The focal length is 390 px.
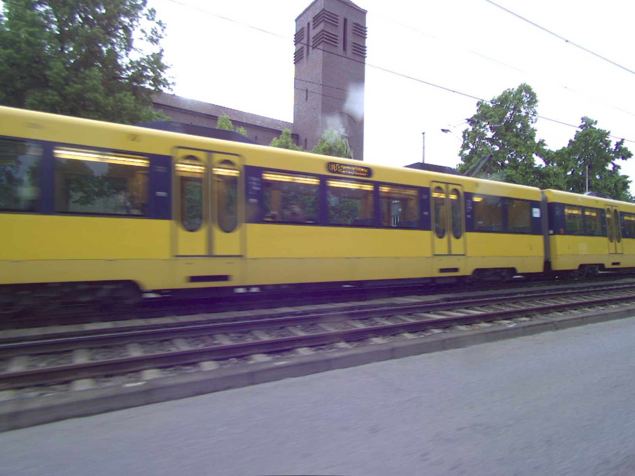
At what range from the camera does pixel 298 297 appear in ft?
36.2

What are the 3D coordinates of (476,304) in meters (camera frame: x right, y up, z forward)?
(4.05, -1.63, 10.10)

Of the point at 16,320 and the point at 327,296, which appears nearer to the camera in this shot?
the point at 16,320

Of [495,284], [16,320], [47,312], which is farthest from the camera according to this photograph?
[495,284]

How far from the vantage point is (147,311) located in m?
7.59

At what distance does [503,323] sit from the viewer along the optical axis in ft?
22.6

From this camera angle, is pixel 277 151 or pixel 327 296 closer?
pixel 277 151

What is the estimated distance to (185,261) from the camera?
758 cm

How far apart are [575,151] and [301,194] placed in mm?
47118

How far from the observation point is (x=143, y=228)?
7150 millimetres

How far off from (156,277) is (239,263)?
1.68 metres

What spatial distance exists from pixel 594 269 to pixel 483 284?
25.0 feet

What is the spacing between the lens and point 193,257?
7631mm

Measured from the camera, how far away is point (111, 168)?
274 inches

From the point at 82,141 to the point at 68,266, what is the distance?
2.11 m

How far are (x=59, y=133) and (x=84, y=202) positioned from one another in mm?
1175

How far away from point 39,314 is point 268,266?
488 centimetres

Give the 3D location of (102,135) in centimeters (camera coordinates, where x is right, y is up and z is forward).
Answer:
(-386, 177, 692)

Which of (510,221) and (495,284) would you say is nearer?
(495,284)

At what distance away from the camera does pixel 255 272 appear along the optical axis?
8.41 metres

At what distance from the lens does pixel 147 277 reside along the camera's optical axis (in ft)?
23.6

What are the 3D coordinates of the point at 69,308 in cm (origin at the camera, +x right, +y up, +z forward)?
(-445, -122, 685)

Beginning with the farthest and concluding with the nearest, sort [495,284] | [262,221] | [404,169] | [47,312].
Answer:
[495,284], [404,169], [262,221], [47,312]
